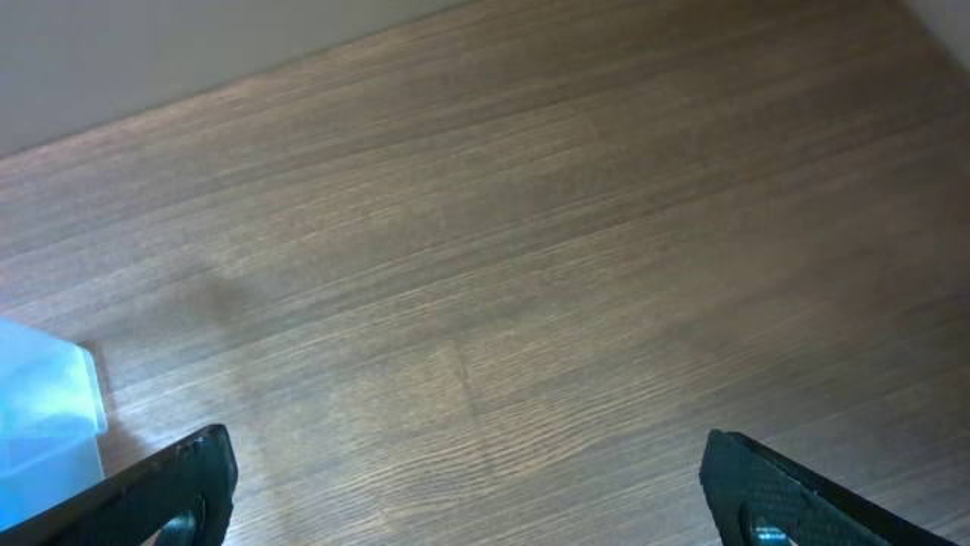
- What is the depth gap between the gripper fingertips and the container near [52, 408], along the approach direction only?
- About 16.6 centimetres.
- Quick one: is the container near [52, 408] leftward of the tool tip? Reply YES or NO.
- YES
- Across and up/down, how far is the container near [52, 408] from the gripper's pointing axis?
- Left: 26.8 centimetres; down: 13.3 centimetres.
